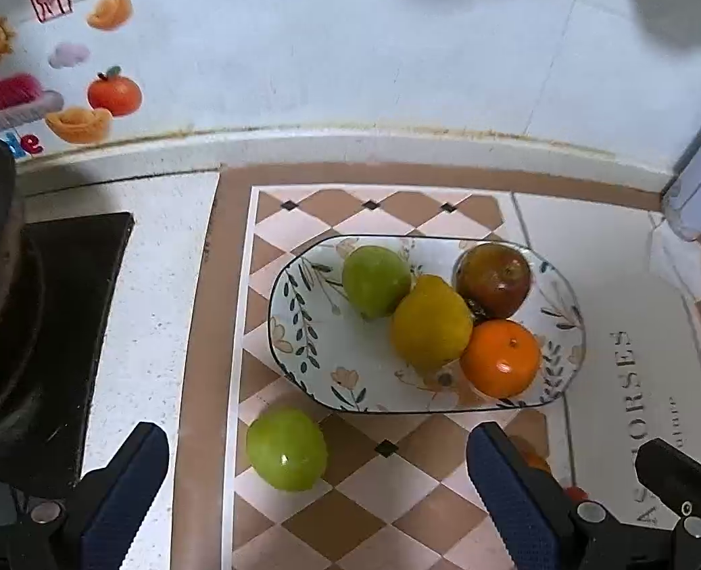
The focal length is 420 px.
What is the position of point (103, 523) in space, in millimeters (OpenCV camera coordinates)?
(-50, 49, 64)

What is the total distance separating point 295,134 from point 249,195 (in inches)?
3.20

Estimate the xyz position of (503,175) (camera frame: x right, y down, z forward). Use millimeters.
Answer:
(184, -131, 460)

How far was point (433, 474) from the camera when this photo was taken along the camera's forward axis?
29.5cm

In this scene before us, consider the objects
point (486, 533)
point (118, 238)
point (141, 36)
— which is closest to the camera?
point (486, 533)

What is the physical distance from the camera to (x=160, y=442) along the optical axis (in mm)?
99

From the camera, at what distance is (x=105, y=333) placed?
1.108 feet

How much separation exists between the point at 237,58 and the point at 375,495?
396 mm

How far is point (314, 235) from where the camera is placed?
40.0 cm

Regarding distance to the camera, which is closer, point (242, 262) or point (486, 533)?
point (486, 533)

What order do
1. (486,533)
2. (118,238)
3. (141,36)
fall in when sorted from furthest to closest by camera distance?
(118,238), (141,36), (486,533)

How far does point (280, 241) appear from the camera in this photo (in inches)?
15.58

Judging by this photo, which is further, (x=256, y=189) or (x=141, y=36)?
(x=256, y=189)

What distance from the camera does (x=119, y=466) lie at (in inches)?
3.09

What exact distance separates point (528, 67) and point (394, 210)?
21.1cm

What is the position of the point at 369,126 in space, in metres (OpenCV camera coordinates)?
(0.022, -0.170, 0.423)

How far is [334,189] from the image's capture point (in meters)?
0.432

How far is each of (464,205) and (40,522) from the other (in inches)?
17.34

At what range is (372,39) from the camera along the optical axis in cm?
33.1

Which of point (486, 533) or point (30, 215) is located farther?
point (30, 215)

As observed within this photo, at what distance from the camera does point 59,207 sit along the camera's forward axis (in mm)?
413

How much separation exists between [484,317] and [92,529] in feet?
1.051

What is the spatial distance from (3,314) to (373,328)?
11.79 inches
